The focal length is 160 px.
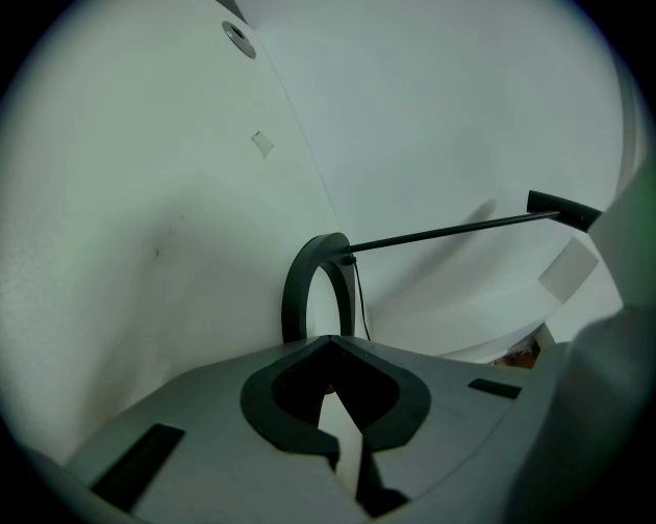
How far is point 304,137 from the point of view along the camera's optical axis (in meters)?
0.210

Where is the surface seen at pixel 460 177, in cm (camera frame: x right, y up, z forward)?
(23.8, 15.1, 21.1)

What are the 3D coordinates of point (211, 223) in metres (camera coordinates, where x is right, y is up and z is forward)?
(-0.060, 0.020, 0.069)

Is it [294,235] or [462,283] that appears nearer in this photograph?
[294,235]

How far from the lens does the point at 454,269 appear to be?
1.083ft

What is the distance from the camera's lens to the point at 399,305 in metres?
0.424

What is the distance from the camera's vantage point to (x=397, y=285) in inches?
14.97

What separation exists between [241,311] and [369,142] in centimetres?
27.1

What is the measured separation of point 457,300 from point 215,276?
0.565 m

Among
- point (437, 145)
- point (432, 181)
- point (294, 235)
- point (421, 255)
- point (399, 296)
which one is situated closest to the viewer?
point (294, 235)

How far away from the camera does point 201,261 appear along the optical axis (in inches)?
2.43

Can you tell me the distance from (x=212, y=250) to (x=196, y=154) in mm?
54

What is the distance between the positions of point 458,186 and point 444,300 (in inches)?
12.76

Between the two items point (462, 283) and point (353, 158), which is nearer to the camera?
point (353, 158)

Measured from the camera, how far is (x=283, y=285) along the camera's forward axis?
12.8 cm

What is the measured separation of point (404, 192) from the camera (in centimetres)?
25.0

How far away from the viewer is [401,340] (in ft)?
1.320

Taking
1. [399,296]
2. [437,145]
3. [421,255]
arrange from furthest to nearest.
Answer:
[399,296] → [421,255] → [437,145]

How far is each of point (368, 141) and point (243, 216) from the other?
226 millimetres

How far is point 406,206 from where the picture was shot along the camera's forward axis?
265mm

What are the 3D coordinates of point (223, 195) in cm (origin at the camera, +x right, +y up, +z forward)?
(-6.0, 3.8, 7.6)

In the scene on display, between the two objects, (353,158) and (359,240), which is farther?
(359,240)

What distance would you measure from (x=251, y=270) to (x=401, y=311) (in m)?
0.463
